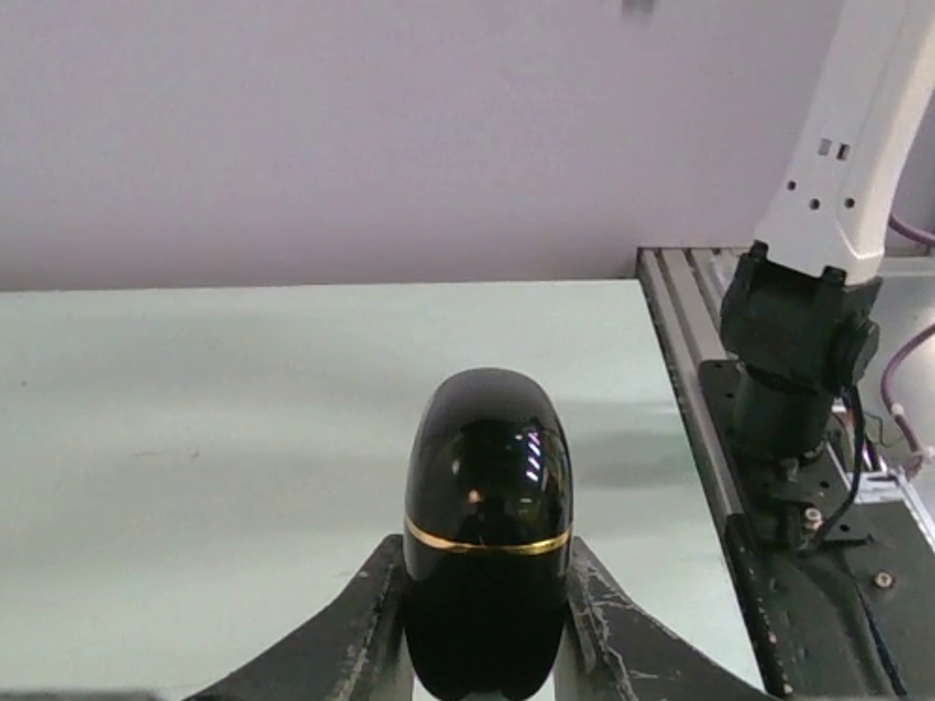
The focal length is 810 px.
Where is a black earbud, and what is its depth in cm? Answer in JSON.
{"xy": [491, 463], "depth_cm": 10.3}
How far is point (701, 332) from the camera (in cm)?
69.2
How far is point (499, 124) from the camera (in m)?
0.731
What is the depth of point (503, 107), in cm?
72.2
